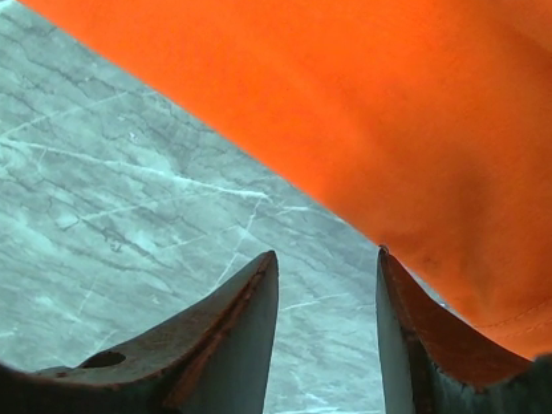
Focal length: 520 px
1. camera to the spot at [304, 402] distance pls
I need it in m. Leave out the unit.
0.274
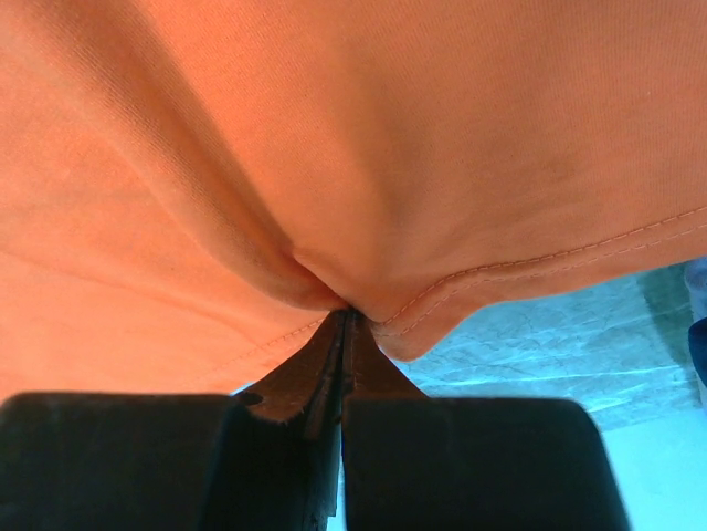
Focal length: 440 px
2. camera to the spot at [107, 429] distance pls
I need it in m. Leave out the unit.
0.032
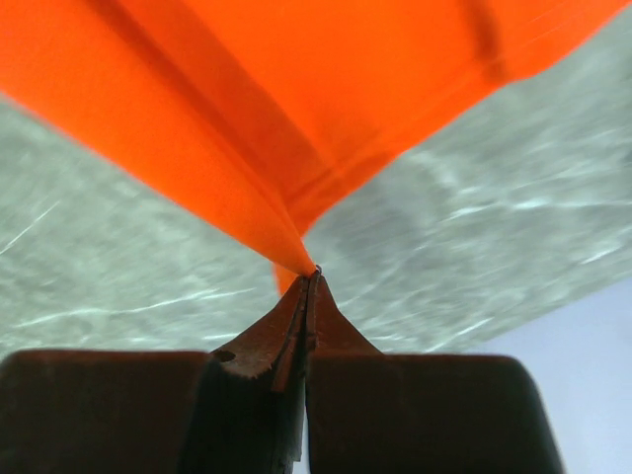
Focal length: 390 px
3. camera to the spot at [480, 186] distance pls
I need it in m. Leave out the unit.
0.212
